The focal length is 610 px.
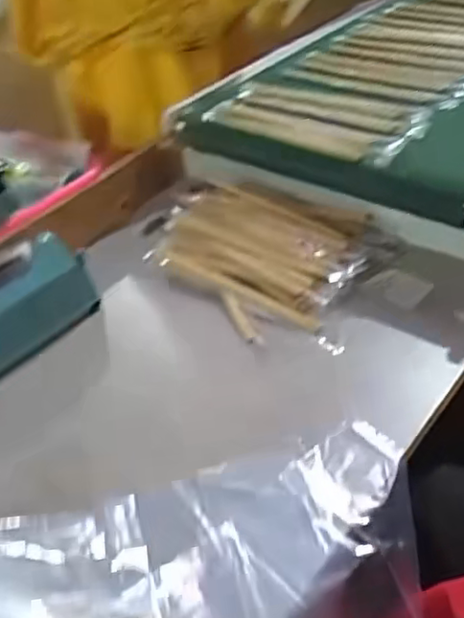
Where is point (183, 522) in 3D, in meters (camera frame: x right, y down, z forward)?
(-0.036, 0.167, 0.473)

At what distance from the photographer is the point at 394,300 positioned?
0.627 meters

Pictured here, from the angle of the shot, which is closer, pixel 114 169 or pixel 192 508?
pixel 192 508

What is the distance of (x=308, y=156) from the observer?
0.651m

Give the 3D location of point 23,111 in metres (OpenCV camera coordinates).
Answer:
(-0.366, -0.349, 1.200)

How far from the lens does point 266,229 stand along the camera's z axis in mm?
683

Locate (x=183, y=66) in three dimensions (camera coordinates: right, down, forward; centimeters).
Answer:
(-5.8, -31.4, 85.0)

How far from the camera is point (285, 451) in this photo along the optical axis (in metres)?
0.507

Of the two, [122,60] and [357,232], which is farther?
[122,60]

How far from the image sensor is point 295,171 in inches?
26.69

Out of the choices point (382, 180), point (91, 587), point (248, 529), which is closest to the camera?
point (91, 587)

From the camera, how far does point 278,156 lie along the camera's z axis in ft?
2.254

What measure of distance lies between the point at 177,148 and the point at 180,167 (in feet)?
0.093

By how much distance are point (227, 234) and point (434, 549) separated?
1.282 feet

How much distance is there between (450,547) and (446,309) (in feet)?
0.783

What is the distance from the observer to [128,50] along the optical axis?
0.812m

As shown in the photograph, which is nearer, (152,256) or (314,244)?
(314,244)

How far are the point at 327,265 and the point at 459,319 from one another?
0.145 m

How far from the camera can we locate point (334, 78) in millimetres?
772

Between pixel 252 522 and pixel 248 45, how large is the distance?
2.282 ft

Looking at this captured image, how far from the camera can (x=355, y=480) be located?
479 millimetres

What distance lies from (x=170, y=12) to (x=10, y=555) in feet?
2.124

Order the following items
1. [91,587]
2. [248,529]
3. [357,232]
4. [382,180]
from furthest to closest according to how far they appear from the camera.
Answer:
[357,232] > [382,180] > [248,529] > [91,587]
